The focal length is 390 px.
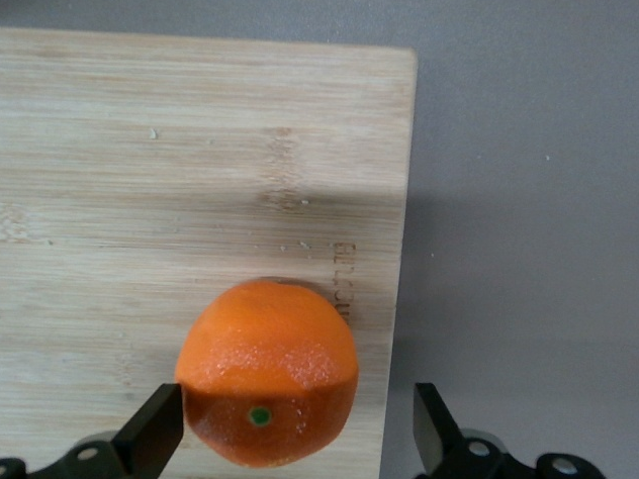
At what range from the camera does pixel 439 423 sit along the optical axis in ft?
0.385

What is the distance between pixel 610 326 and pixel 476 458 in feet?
0.501

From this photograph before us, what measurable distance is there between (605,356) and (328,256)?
0.161 meters

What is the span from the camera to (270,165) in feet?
0.560

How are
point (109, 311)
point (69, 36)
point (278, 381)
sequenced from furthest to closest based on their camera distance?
point (109, 311) > point (69, 36) > point (278, 381)

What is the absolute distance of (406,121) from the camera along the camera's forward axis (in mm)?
166

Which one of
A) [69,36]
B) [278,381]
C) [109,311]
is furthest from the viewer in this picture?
[109,311]

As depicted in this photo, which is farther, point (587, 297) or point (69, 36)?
point (587, 297)

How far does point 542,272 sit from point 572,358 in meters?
0.054

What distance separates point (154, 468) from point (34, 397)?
0.397 feet

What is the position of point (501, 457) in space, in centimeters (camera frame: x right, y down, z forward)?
(4.7, 5.6, 9.9)

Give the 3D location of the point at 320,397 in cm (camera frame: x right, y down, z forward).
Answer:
(0.0, 5.8, 14.2)

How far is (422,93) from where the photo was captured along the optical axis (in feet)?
0.569

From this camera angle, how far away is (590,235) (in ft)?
0.621

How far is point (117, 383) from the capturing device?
19.9 cm

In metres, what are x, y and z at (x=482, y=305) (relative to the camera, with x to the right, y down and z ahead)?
(0.083, 0.034, 0.198)

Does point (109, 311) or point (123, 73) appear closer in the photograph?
point (123, 73)

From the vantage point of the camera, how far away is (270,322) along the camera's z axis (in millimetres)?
145

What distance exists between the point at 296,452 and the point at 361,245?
0.089m

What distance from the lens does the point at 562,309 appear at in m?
0.199

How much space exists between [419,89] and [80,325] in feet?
0.640

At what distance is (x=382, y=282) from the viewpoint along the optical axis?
0.184 m
